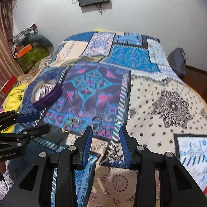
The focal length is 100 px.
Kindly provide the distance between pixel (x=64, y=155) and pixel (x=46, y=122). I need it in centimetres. 18.2cm
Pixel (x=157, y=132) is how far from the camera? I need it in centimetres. 13.4cm
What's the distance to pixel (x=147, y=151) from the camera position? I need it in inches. 2.7in
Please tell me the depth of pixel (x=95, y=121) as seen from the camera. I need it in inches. 8.4in
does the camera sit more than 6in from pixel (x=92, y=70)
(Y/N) Y
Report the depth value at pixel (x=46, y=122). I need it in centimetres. 21.1cm
